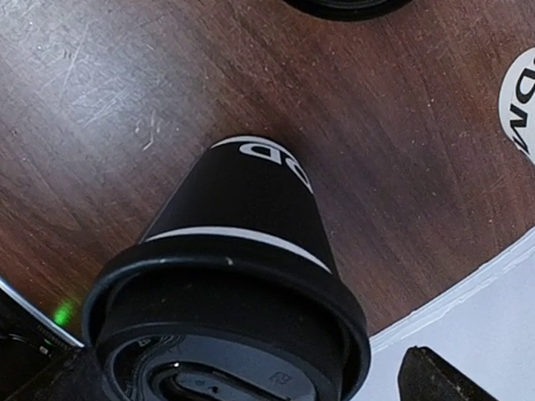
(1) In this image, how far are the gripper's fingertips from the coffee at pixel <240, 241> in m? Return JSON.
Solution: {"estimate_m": 0.04}
